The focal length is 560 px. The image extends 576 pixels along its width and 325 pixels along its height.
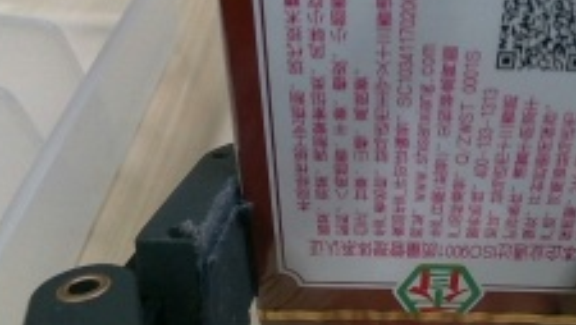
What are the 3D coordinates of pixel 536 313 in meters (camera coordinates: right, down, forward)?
(0.036, 0.022, 0.077)

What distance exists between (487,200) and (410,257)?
0.013 meters

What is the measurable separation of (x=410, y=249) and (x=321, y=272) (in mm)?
13

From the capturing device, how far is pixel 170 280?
67 millimetres

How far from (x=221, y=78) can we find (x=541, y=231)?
0.607 ft

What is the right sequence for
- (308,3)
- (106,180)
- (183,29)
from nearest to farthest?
(308,3) → (106,180) → (183,29)

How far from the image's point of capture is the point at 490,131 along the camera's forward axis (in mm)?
68

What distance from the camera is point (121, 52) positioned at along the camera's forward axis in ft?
0.594

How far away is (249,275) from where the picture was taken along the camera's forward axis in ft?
0.261

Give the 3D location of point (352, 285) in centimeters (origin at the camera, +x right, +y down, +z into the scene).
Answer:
(0.9, 1.8, 8.0)

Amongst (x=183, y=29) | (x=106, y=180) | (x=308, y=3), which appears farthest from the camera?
(x=183, y=29)

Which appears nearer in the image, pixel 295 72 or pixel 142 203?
pixel 295 72

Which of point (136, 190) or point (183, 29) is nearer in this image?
point (136, 190)

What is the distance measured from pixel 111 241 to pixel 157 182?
26 millimetres

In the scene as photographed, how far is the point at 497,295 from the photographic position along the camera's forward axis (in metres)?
0.077

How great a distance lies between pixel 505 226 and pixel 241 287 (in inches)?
1.44

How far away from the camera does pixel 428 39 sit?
6.3cm

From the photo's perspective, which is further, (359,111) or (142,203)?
(142,203)

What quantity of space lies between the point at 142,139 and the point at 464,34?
6.85 inches

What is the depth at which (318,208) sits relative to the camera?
2.99 inches

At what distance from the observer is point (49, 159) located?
14.8 cm

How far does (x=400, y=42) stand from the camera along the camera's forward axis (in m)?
0.064

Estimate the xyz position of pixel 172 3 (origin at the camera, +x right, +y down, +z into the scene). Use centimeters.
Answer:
(-4.5, -6.4, 23.3)
